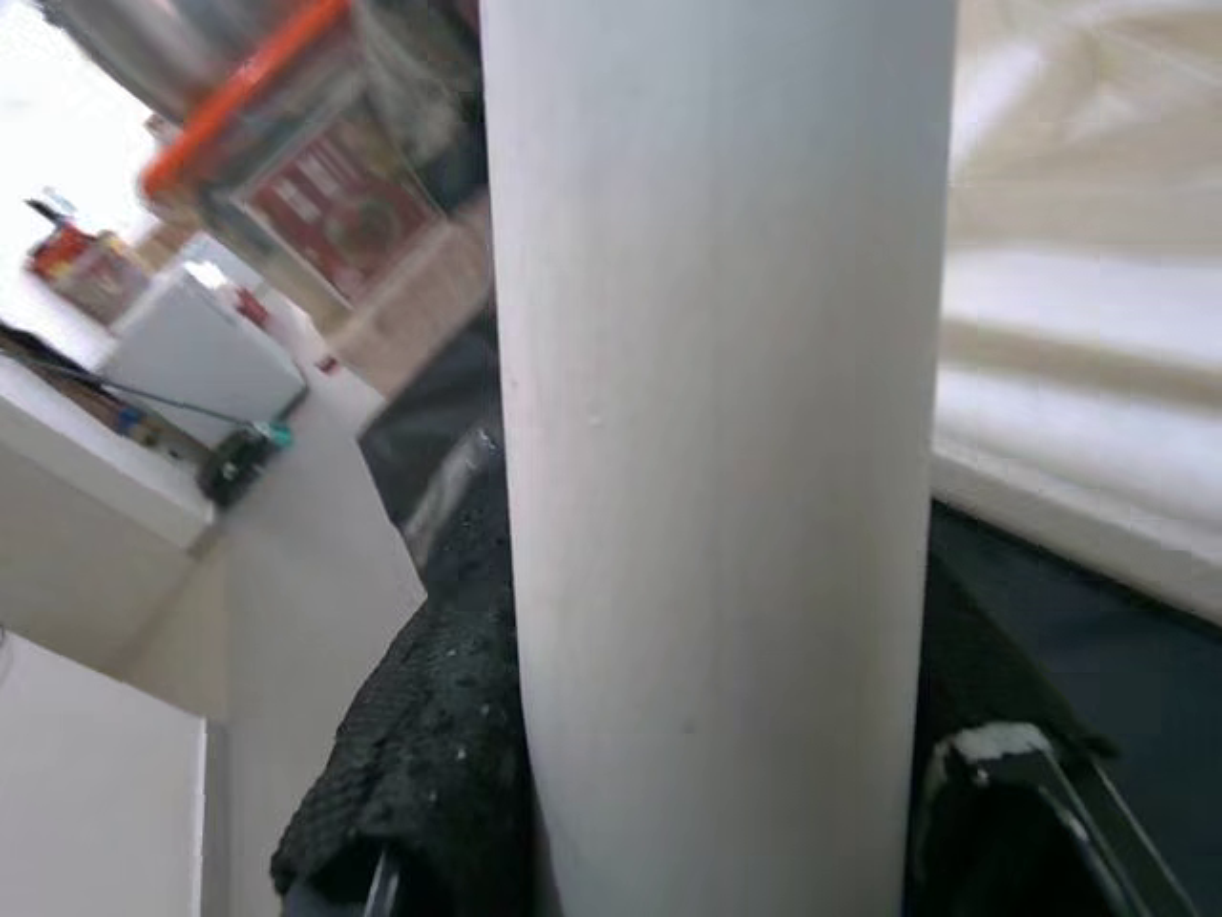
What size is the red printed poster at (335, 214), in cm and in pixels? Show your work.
Real span ≈ 17.2 cm
Endpoints: (292, 251), (402, 159)
Apparent span = √((402 - 292)² + (251 - 159)²) = 143 px
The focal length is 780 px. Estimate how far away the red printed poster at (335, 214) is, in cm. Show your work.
Distance = focal length × real span / apparent span = 780 × 17.2 / 143 = 93.8 cm
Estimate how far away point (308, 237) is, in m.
0.923
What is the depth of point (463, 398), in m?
0.611
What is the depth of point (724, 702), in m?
0.054
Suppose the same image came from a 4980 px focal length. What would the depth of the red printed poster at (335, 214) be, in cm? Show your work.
Distance = focal length × real span / apparent span = 4980 × 17.2 / 143 = 599.0 cm
